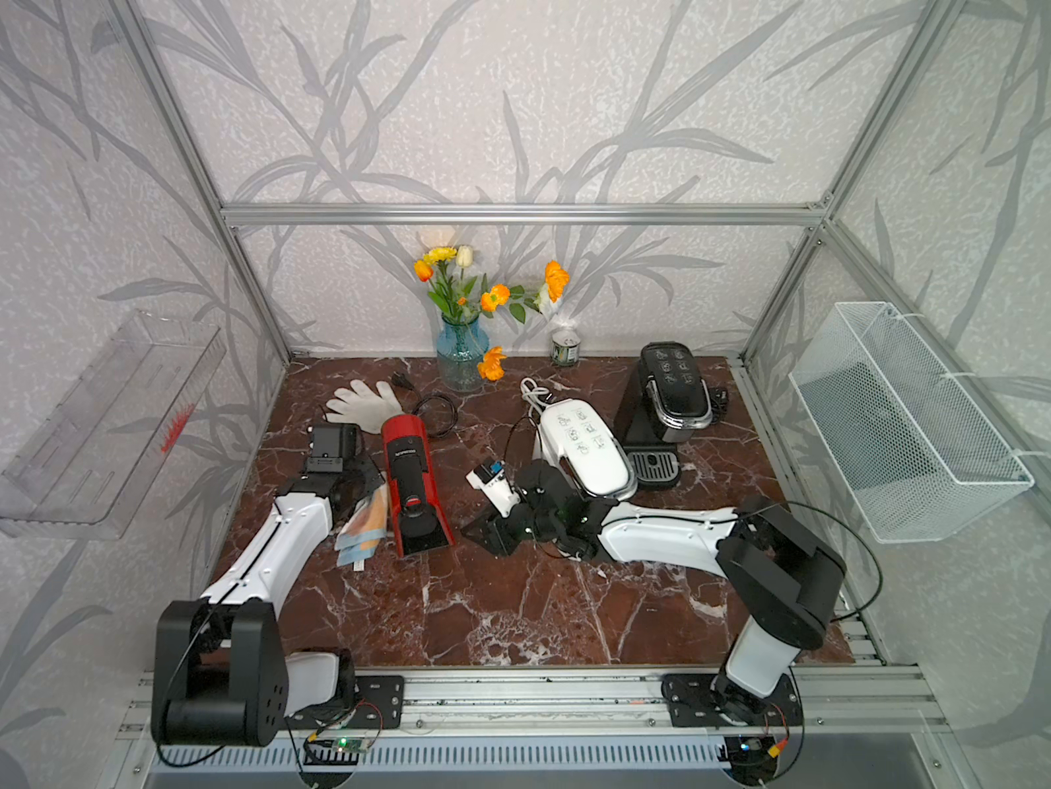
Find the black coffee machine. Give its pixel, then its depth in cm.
(661, 402), 84.4 cm
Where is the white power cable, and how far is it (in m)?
(533, 392), 1.112 m
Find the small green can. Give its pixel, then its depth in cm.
(566, 345), 118.0 cm
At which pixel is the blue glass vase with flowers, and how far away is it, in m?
(464, 359), 1.078 m
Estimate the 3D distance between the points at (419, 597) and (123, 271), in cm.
70.7
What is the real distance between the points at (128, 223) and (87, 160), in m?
0.097
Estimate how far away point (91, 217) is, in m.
0.686
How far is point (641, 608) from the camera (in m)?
0.845
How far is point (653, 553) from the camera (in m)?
0.587
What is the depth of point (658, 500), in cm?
98.3
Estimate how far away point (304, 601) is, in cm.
85.3
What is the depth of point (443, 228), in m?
1.011
